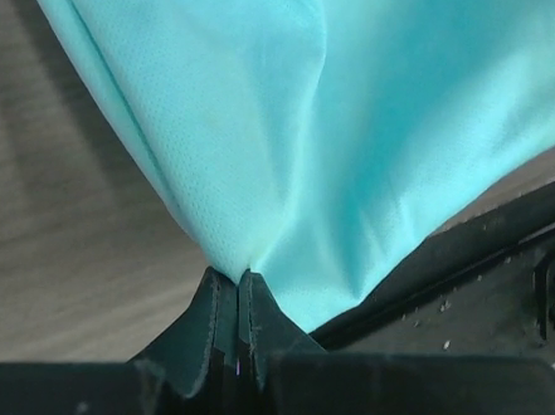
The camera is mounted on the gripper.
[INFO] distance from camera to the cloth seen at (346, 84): 8.3 in
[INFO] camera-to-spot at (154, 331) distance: 8.5 in
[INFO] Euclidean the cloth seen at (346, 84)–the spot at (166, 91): 3.7 in
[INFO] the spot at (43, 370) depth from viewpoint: 1.3 in
